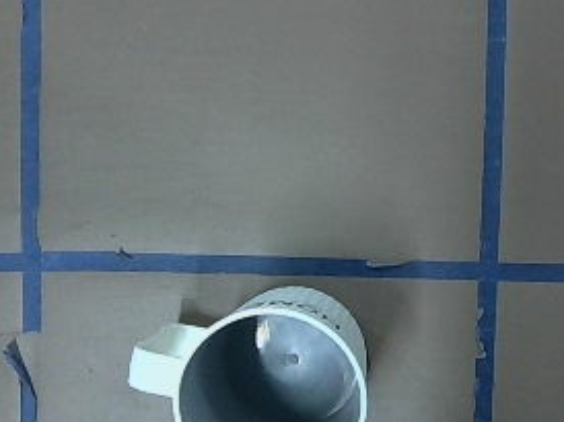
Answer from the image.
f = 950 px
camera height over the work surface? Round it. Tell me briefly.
The camera is 0.49 metres above the work surface.
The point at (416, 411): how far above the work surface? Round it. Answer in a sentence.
Measured up from the work surface, the point at (416, 411) is at 0.00 metres.
